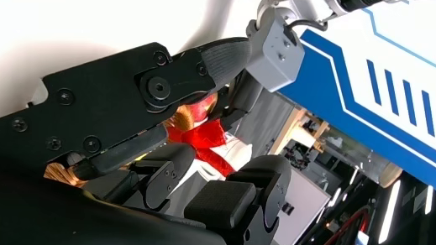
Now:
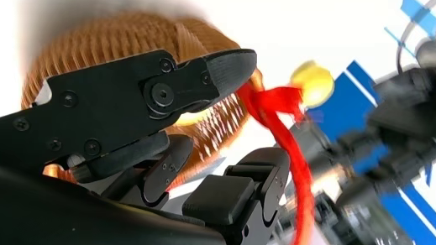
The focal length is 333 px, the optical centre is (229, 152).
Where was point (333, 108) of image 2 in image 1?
hidden
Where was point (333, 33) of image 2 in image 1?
[241, 17]
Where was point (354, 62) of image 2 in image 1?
hidden
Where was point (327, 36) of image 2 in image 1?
[236, 22]
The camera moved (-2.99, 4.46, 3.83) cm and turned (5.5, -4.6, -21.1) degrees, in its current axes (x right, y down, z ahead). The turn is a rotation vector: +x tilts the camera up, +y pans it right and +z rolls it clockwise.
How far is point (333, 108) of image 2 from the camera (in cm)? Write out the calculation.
Same point in image 1: hidden, so can't triangulate
Estimated depth ≈ 130.6 cm
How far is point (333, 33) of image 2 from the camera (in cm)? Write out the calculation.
Same point in image 1: (241, 17)
Lens distortion: small
With the camera's turn undone = (241, 17) rotated by (-5.5, 4.6, 21.1) degrees = (308, 69)
Shift in y = 69 − 33 = 36 px
Pixels from centre = 69 − 152 = -83 px
Depth = (focal length × move down − pixels from centre × move ahead) / shift = (333 × 4.46 − (-83) × 3.83) / 36 = (1485.18 − (-317.89)) / 36 = 1803.07 / 36 = 50.1 cm
